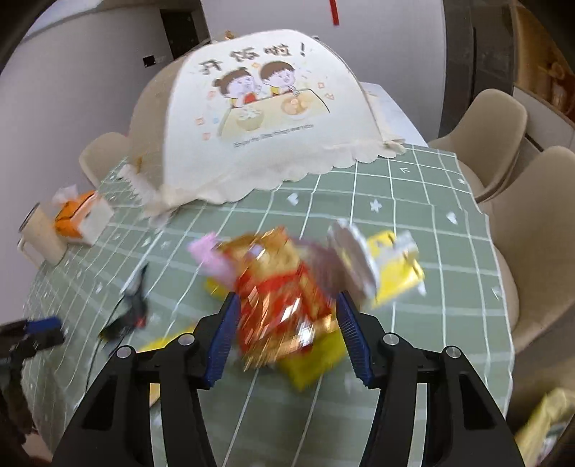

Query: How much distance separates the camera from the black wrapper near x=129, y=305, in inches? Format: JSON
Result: {"result_in": 7.4}
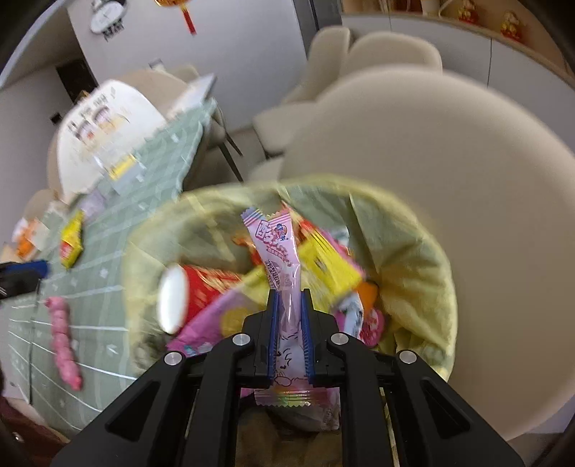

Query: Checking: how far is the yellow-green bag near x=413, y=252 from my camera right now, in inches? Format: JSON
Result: {"result_in": 5.6}
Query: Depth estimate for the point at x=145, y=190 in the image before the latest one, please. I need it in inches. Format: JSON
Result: {"result_in": 13.6}
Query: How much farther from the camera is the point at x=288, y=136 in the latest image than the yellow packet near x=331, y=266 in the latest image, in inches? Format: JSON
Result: {"result_in": 29.3}
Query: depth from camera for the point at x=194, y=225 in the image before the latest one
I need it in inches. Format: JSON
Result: {"result_in": 10.8}
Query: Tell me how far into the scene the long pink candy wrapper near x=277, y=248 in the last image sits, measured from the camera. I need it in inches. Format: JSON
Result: {"result_in": 4.8}
